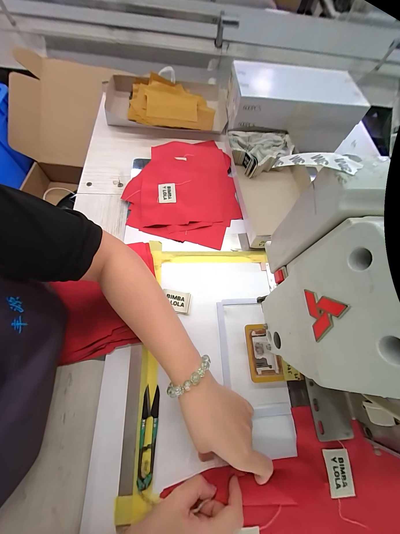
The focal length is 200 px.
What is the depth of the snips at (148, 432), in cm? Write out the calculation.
Endpoints: (156, 385), (145, 490)
Real span ~ 14.0 cm
Apparent span = sqrt((156 - 145)**2 + (490 - 385)**2) = 106 px
Depth = focal length * real span / apparent span = 200 * 14.0 / 106 = 26.4 cm
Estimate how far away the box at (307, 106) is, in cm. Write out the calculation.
Endpoints: (227, 96), (367, 110)
Real span ~ 36.1 cm
Apparent span = sqrt((367 - 227)**2 + (110 - 96)**2) = 141 px
Depth = focal length * real span / apparent span = 200 * 36.1 / 141 = 51.2 cm
